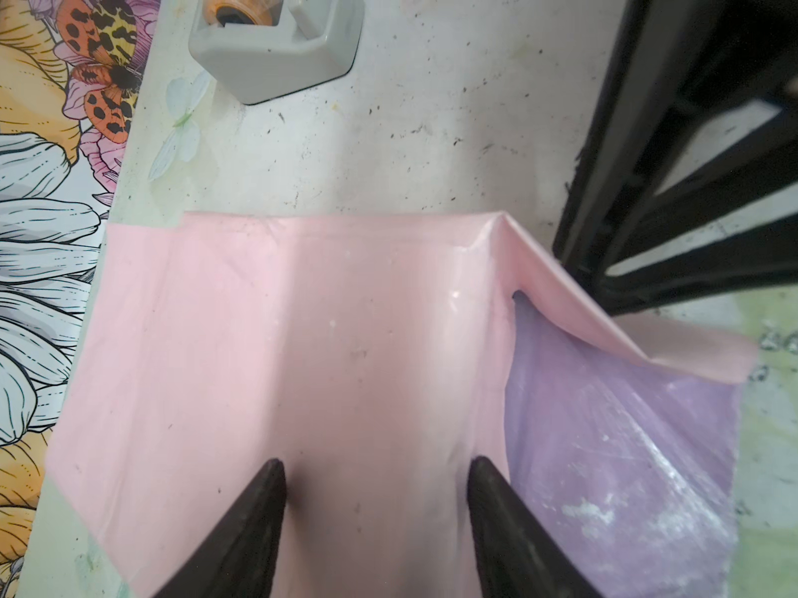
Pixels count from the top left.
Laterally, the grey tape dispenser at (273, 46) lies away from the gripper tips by 6.3 cm to the left.
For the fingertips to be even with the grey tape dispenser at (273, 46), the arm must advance 19.3 cm.
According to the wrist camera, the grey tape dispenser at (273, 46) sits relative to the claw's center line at 12.0 cm up.
